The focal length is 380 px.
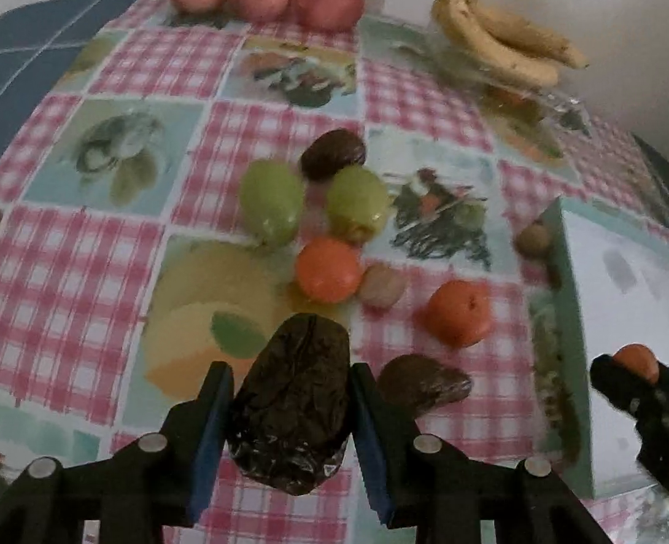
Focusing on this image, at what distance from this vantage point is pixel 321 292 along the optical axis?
0.657 ft

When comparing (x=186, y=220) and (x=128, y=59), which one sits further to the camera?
(x=128, y=59)

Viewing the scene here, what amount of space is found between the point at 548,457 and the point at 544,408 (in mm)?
35

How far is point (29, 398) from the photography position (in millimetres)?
147

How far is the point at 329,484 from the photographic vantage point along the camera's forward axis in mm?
170

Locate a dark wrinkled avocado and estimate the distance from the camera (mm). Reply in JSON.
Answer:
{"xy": [290, 412], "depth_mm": 92}

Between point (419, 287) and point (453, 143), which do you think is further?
point (453, 143)

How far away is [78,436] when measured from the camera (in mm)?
148

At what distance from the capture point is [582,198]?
32.6 centimetres

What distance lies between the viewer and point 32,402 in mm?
146

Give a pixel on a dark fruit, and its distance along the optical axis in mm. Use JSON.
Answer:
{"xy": [331, 153], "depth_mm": 239}

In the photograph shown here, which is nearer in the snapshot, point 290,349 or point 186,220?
point 290,349

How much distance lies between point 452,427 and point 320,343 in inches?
5.26

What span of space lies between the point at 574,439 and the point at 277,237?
23.5cm

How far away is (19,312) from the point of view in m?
0.17

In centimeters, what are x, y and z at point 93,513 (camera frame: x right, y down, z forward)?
(-4.7, 5.0, 5.3)

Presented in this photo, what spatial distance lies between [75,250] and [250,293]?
11.6 centimetres

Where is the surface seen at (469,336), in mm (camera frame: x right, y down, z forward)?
(78, 36, 203)

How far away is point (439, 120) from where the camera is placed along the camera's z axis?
0.32 meters
